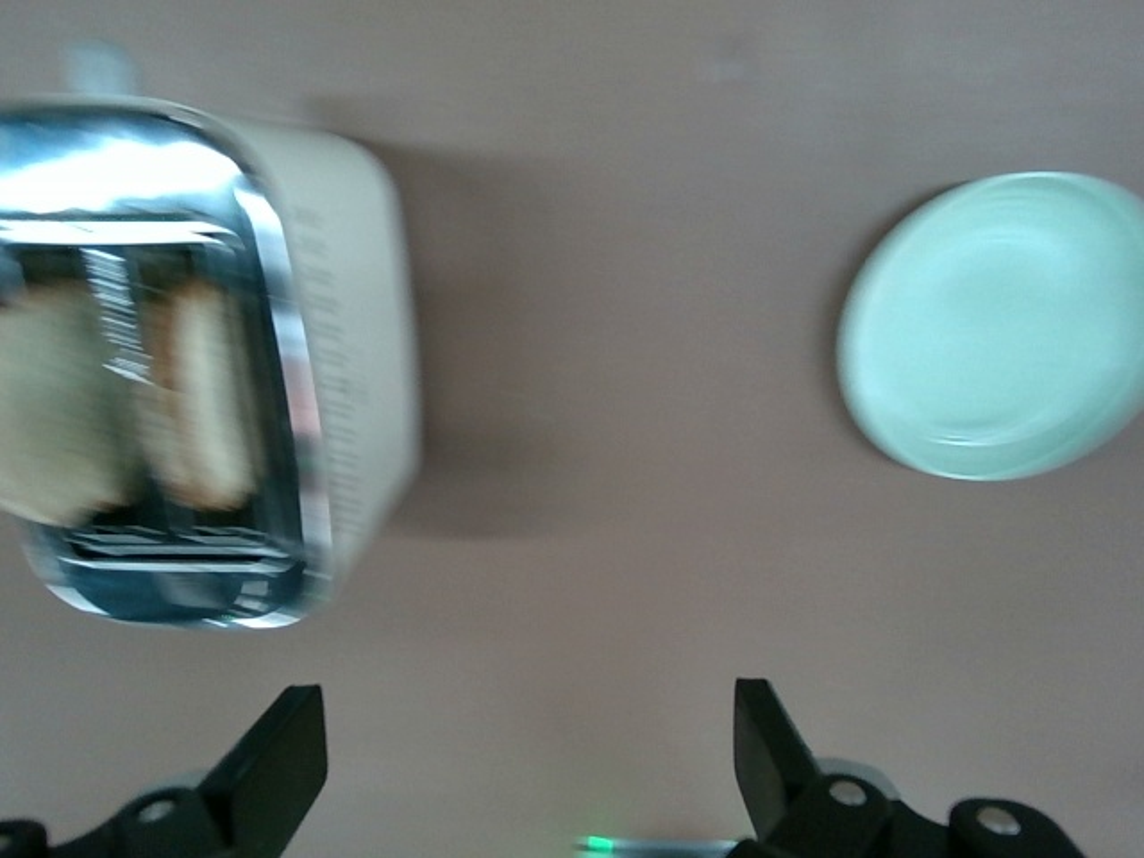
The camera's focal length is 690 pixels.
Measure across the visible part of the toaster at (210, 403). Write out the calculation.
Physical span: about 24.5 cm
Edge pixels: (210, 115), (210, 626)
Span in the image = 626 - 115 = 511 px
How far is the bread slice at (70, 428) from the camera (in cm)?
31.2
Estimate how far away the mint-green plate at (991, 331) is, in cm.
45.8
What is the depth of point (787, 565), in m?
0.53
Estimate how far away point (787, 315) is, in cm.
46.6
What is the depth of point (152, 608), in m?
0.35
